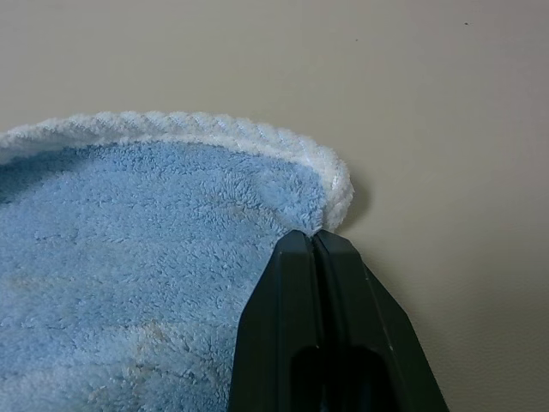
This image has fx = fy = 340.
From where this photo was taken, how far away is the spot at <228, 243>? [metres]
0.097

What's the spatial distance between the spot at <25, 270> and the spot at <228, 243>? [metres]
0.058

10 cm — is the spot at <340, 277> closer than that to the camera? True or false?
True.

